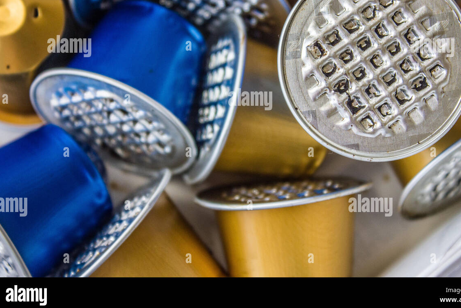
Relative to the camera, the perforated foil lid located at (377, 61) sits at a depth of 12.5 cm.
The distance between the lens and pixel (180, 64) is 14.6 cm.
In this image, the depth of the gold coffee capsule located at (286, 228) is roughly 13.7 cm.
Measured in 3D, the distance from the gold coffee capsule located at (286, 228) to pixel (180, 64) is 4.2 cm.
